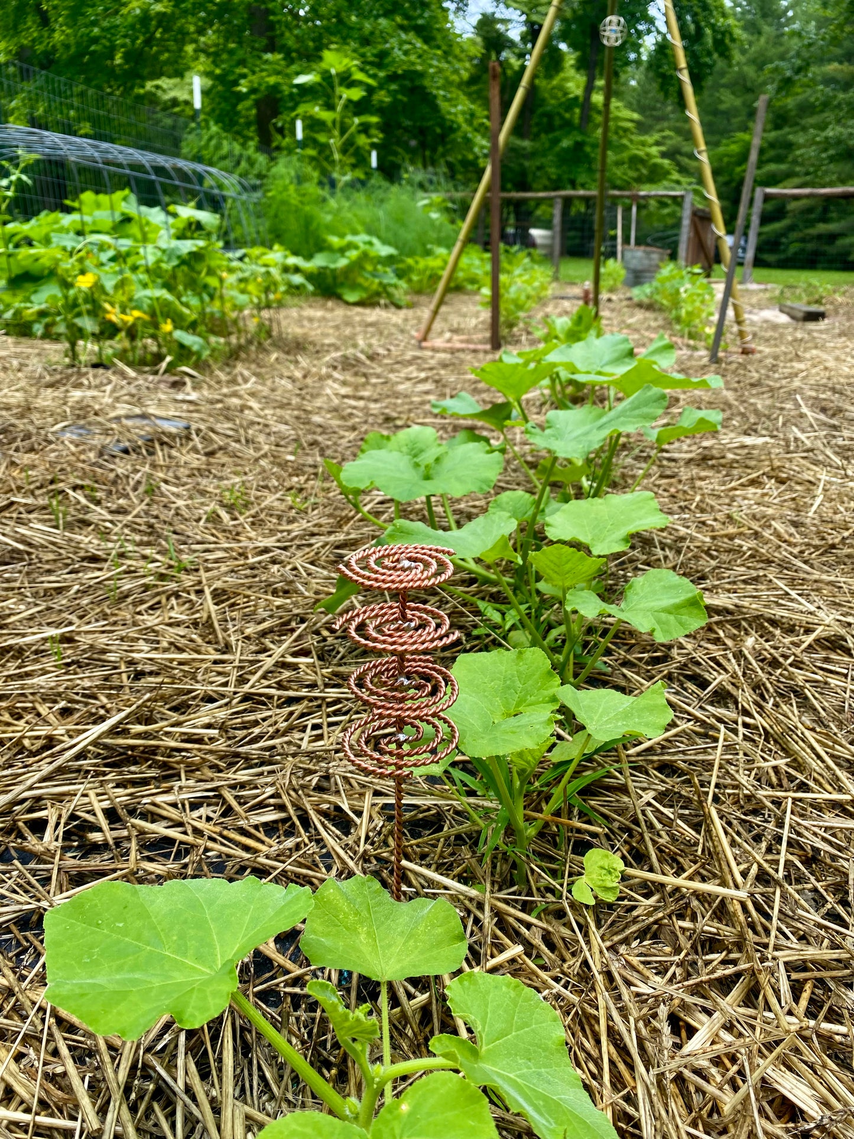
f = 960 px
the metal wire spiral on pole seen at x=403, y=672 or the vine leaf seen at x=158, y=949 in front ... the vine leaf
nearest to cam (the plant stem seen at x=291, y=1056|point x=779, y=739) ... the plant stem seen at x=291, y=1056
the copper coil seen at x=396, y=628 depth estimate ... 64.7 centimeters
depth reading for point x=19, y=933 ... 65.3 centimeters
point x=636, y=878 distance from lens ... 71.0 centimeters
point x=105, y=734 z distance from camera ... 85.1 centimeters
